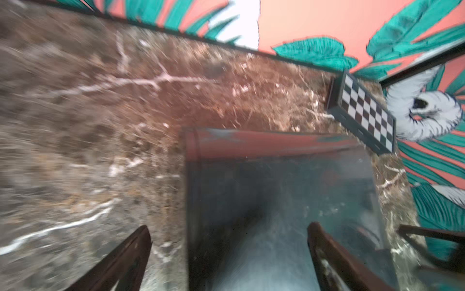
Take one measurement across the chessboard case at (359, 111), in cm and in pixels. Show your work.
Physical span ~ 26.5 cm
Endpoints: (331, 83), (395, 148)
Span in pixels = sqrt((395 - 331)**2 + (148 - 83)**2) = 91 px
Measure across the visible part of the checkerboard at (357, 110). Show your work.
Physical span ~ 25.7 cm
Endpoints: (332, 84), (393, 147)
Span in pixels = sqrt((393 - 332)**2 + (147 - 84)**2) = 88 px
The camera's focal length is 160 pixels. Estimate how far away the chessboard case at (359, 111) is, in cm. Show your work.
Depth = focal length * physical span / span in pixels = 160 * 26.5 / 91 = 46.6 cm
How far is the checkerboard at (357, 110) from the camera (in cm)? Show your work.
Depth = focal length * physical span / span in pixels = 160 * 25.7 / 88 = 46.7 cm
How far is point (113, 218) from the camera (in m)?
0.225
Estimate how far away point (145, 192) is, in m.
0.247
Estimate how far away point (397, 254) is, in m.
0.440
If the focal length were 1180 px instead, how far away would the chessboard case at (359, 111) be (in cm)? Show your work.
Depth = focal length * physical span / span in pixels = 1180 * 26.5 / 91 = 343.6 cm
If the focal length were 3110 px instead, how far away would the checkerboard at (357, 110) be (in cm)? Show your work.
Depth = focal length * physical span / span in pixels = 3110 * 25.7 / 88 = 908.3 cm
